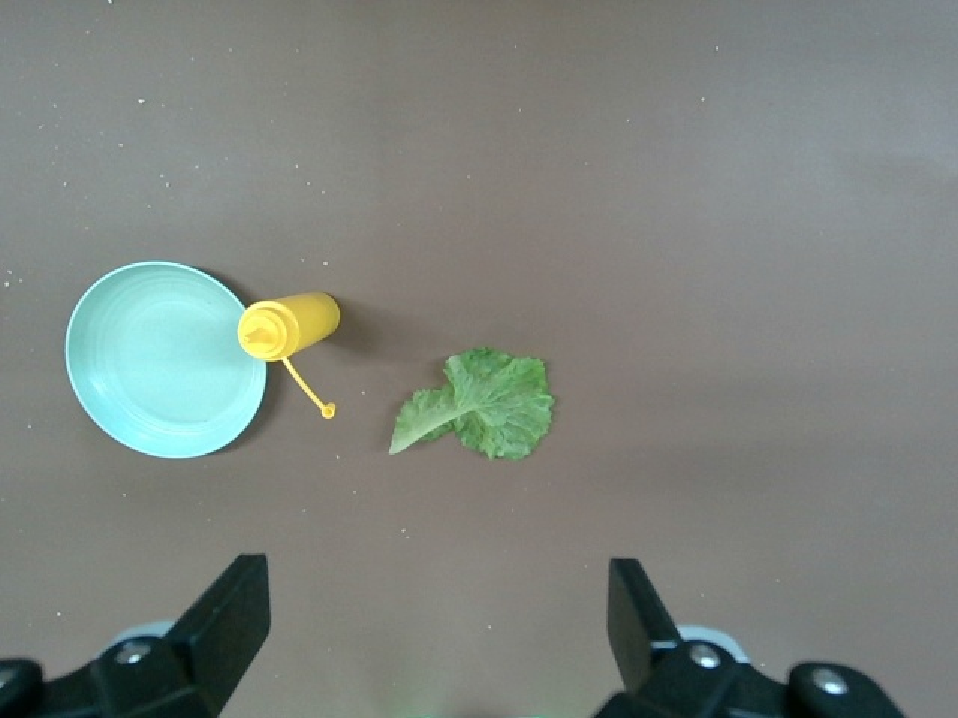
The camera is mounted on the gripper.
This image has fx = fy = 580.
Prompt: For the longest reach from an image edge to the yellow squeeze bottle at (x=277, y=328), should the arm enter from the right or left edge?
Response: right

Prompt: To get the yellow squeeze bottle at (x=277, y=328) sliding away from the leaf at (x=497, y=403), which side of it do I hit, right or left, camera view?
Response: right

